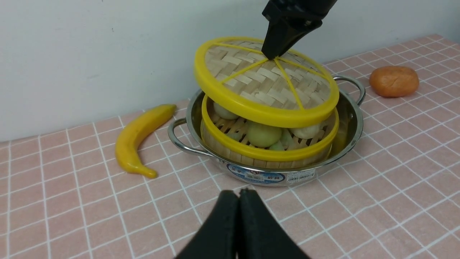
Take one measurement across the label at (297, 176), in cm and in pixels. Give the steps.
Physical size ≈ 4.0 cm
Edge pixels: (287, 178), (315, 174)
Size in pixels = √((315 - 287)² + (178 - 174)²) = 28 px
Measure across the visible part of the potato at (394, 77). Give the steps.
Physical size ≈ 6.1 cm
Edge pixels: (394, 66), (394, 97)
Size in pixels = 97 - 66 = 31 px
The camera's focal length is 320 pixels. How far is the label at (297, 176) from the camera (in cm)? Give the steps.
Distance = focal length × physical size / size in pixels = 320 × 4.0 / 28 = 45.7 cm
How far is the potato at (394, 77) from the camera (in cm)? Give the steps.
Distance = focal length × physical size / size in pixels = 320 × 6.1 / 31 = 63.0 cm
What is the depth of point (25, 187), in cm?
49.5
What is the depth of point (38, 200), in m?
0.476
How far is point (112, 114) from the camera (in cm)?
63.0
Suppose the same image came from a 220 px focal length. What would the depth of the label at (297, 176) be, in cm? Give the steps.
Distance = focal length × physical size / size in pixels = 220 × 4.0 / 28 = 31.4 cm
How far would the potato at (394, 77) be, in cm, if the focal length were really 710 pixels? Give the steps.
Distance = focal length × physical size / size in pixels = 710 × 6.1 / 31 = 139.7 cm
